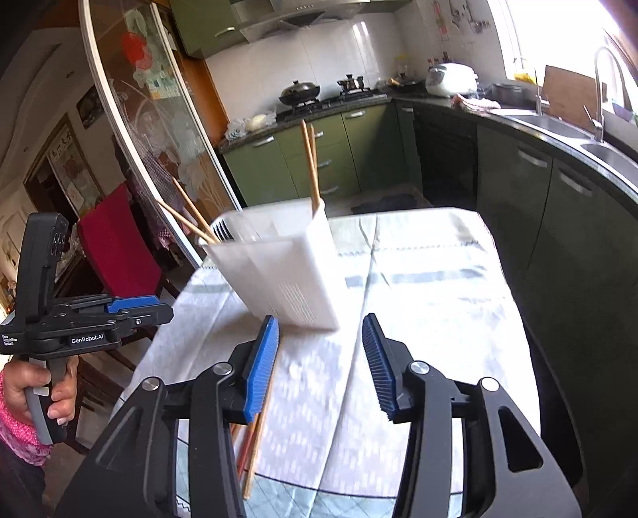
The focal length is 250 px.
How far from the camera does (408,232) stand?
40.9 centimetres

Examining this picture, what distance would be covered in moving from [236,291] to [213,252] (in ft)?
0.24

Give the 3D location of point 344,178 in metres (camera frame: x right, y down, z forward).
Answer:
(0.206, -0.640, 1.772)

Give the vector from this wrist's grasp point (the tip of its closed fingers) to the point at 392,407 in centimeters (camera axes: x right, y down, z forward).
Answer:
(2.2, 0.8, -6.5)

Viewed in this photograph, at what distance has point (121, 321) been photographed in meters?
0.14

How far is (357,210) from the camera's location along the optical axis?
1.84 metres

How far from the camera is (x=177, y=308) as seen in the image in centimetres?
44.5

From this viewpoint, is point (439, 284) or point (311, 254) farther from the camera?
point (439, 284)

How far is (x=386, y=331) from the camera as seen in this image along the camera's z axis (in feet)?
0.94

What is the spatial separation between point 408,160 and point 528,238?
119.3 centimetres

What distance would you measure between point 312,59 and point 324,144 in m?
0.90

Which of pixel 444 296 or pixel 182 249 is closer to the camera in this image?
pixel 444 296

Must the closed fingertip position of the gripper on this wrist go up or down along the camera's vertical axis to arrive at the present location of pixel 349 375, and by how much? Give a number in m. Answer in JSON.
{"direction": "down", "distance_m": 0.091}

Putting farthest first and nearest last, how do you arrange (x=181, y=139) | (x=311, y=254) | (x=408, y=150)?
(x=408, y=150), (x=181, y=139), (x=311, y=254)

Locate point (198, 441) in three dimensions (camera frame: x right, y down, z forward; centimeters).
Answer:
(-3.0, 4.6, 4.5)

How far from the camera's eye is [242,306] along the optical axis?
39.8 centimetres

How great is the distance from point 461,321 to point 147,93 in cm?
143.0

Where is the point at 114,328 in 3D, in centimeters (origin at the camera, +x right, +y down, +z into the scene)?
(-14.8, 4.8, 12.9)

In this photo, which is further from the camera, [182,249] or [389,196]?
[389,196]

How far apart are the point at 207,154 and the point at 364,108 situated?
3.592ft

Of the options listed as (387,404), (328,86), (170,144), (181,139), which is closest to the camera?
(387,404)

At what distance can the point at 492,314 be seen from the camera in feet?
0.81

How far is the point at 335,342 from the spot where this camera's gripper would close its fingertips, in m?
0.18

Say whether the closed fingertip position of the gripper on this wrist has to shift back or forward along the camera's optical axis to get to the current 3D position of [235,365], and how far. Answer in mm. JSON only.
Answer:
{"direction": "back", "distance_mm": 49}

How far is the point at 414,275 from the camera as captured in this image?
1.104ft

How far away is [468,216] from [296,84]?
1.68m

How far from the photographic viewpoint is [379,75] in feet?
5.45
